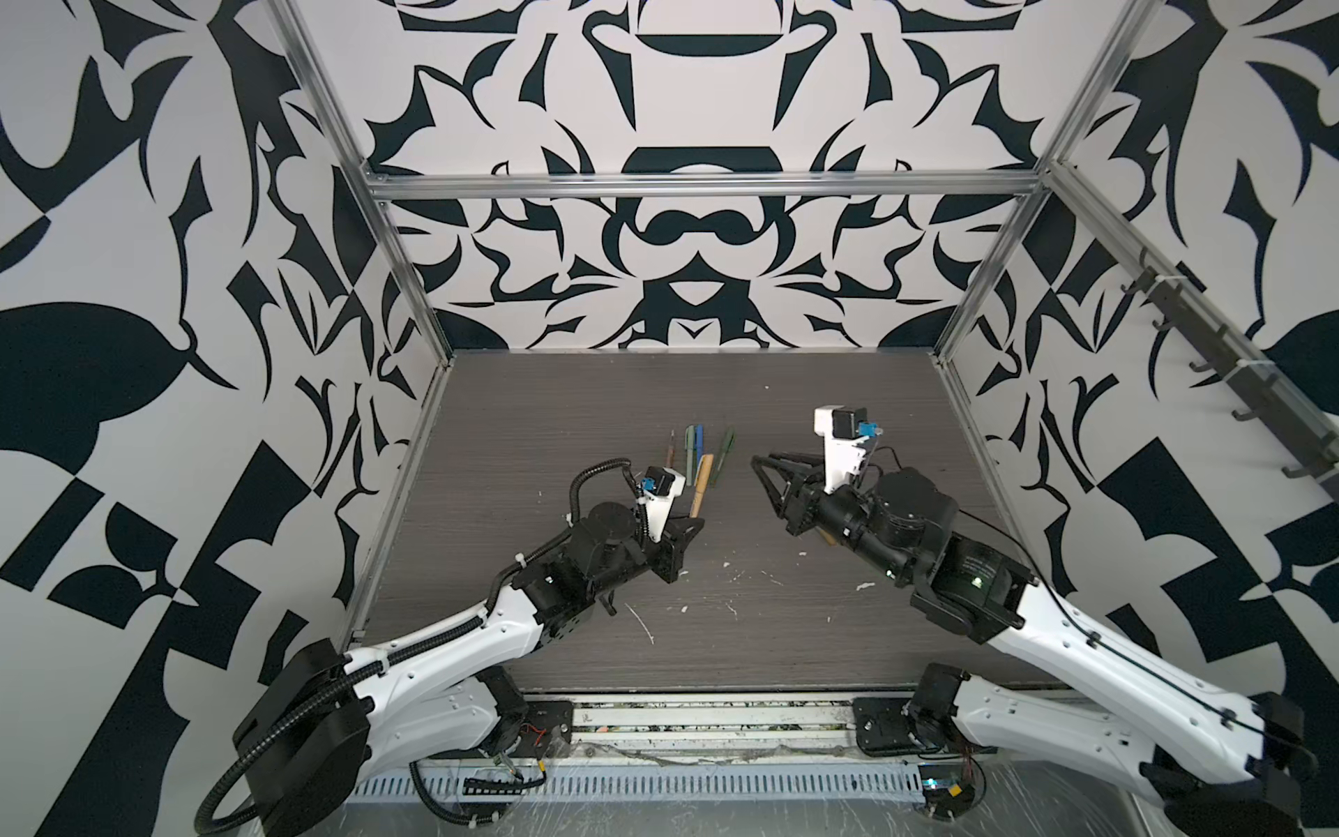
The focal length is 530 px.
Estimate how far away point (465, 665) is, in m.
0.50
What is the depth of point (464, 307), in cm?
121.9
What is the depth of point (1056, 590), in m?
0.93
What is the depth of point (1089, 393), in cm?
86.0
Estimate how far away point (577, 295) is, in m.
1.16
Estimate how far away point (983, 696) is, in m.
0.62
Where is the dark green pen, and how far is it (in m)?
(726, 446), 1.065 m
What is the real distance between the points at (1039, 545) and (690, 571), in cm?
64.8
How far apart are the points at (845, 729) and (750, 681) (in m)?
0.15
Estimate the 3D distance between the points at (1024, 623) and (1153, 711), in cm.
10.4
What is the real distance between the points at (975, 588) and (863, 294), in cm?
86.0
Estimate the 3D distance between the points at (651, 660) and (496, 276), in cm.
82.2
